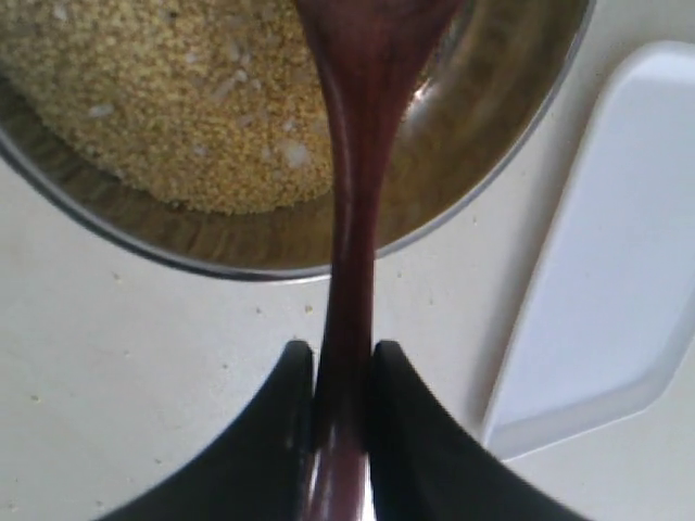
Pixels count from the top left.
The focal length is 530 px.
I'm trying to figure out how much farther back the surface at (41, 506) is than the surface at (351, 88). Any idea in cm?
11
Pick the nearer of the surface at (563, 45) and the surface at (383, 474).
surface at (383, 474)
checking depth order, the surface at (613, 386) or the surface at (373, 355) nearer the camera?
surface at (373, 355)
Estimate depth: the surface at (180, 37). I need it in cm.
11
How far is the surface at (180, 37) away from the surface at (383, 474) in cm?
9
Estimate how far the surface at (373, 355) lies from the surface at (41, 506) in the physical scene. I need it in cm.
18
